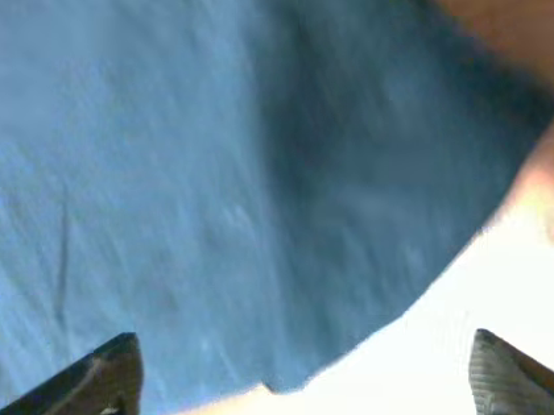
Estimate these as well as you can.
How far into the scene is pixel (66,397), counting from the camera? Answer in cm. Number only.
6.8
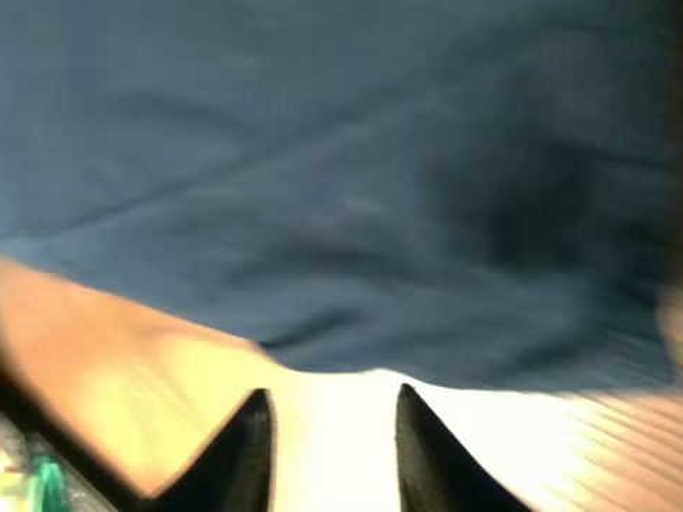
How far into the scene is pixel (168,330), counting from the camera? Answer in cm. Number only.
25.1
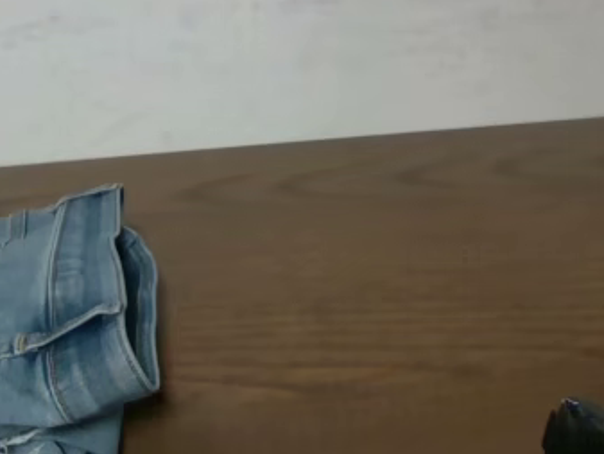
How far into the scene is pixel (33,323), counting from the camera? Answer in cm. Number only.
26.6
